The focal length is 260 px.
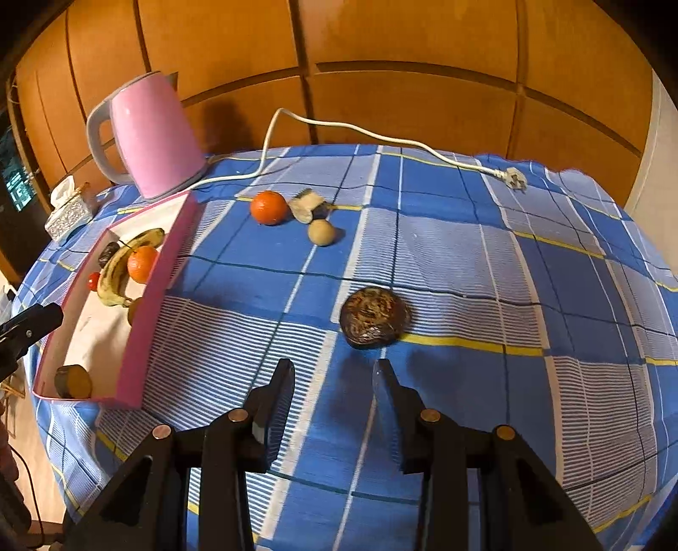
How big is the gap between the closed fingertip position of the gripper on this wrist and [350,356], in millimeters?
42

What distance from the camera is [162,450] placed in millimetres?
54

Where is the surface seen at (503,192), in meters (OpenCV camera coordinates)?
(0.244, -0.148, 0.294)

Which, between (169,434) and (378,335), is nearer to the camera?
(169,434)

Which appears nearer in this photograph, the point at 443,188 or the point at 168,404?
the point at 168,404

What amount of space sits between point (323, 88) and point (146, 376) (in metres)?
0.495

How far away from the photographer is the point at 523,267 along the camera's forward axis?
206 millimetres

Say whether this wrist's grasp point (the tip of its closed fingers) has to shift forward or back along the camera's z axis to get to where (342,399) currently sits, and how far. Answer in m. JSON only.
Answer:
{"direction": "forward", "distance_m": 0.021}

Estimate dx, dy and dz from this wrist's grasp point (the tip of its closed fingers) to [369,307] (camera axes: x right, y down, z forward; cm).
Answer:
(2.2, -2.9, 3.8)

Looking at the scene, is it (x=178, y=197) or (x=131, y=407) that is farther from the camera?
(x=178, y=197)

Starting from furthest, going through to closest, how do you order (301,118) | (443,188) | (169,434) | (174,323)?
(301,118)
(443,188)
(174,323)
(169,434)

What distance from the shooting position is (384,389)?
0.093 meters

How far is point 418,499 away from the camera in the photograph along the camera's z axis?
104 millimetres

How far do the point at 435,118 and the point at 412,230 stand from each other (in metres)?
0.286

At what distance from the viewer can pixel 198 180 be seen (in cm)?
39.1

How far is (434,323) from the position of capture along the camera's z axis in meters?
0.181

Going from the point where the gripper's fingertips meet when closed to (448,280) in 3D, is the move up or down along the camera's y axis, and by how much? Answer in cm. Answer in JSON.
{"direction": "up", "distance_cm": 5.0}

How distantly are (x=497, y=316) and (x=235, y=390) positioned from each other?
20.2cm

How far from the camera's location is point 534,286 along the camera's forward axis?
0.191 metres

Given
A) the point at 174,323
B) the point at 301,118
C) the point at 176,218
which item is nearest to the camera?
the point at 174,323

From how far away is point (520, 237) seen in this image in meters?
0.233

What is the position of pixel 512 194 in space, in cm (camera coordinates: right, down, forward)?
(26.0, -14.7, 29.1)

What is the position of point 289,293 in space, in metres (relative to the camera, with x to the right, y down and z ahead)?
(-0.036, -0.002, 0.210)

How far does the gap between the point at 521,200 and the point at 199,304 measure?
416 millimetres

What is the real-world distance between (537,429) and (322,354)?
0.528 feet

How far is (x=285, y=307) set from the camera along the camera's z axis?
202mm

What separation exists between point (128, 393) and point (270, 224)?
0.214 meters
